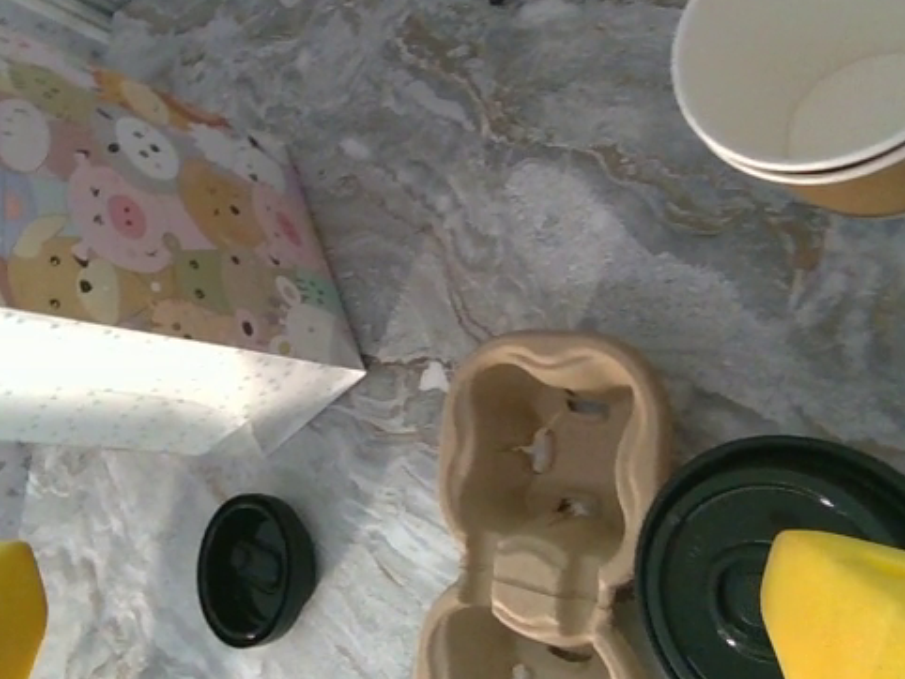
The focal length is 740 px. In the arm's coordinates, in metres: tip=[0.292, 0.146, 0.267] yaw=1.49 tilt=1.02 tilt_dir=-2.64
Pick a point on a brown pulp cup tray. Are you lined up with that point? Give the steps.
Brown pulp cup tray: at (554, 430)
Spot straight below the gripper: (857, 554)
Error right in the image ≈ -0.117 m
Error up in the image ≈ 0.061 m
Image right, in the arm's axes = (cos(yaw), sin(yaw)) = (cos(1.49), sin(1.49)) = (0.081, 0.997)
Image up, in the arm's axes = (-sin(yaw), cos(yaw)) = (-0.997, 0.081)
Move = error right * image right + error up * image up = -0.117 * (0.081, 0.997) + 0.061 * (-0.997, 0.081) = (-0.070, -0.112) m
Goal = tip + move = (0.292, 0.146) + (-0.070, -0.112) = (0.222, 0.034) m
Length of the move = sqrt((-0.070)^2 + (-0.112)^2) = 0.132 m
Lined up (within 0.02 m)? 0.132 >= 0.02, so no
